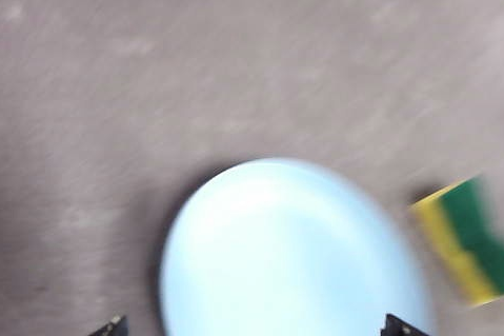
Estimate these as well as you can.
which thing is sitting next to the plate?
A yellow and green block that looks like a sponge is next to the plate.

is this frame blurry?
Yes, the frame is blurry.

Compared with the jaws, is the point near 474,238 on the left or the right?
Right

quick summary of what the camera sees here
A blurry view of a light blue plate and a yellow and green sponge-like block on a grey-purple surface, with dark gripper tips at the bottom edge.

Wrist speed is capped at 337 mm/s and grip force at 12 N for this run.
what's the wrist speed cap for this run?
337 mm/s

